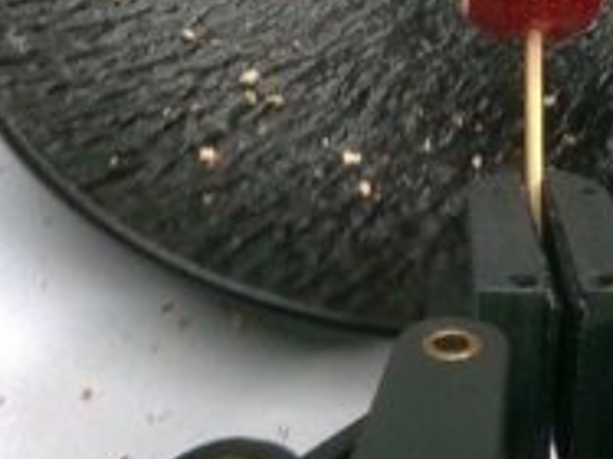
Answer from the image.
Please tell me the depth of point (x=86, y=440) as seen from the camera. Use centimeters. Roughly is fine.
around 14 cm

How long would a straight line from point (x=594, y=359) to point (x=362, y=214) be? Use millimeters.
around 92 mm

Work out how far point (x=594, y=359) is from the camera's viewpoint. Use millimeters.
around 73 mm

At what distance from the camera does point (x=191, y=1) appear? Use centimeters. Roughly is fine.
around 20 cm

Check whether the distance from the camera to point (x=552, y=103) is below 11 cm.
nope

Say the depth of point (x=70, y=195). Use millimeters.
around 143 mm

